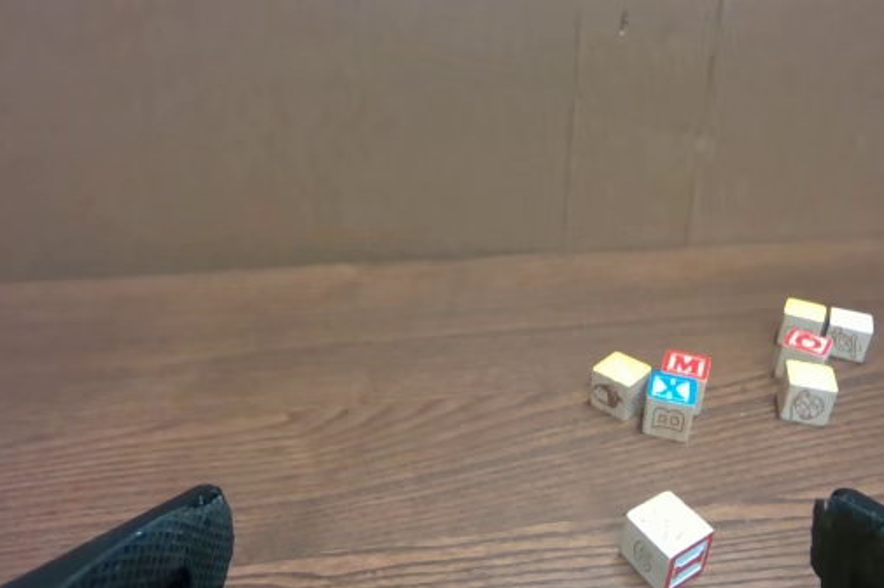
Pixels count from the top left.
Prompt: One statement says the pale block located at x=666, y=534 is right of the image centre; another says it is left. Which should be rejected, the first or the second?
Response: the second

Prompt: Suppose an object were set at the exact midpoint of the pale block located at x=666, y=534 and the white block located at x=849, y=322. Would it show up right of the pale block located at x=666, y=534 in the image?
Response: yes

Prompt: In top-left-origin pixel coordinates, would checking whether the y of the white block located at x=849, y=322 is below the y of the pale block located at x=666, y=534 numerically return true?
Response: yes

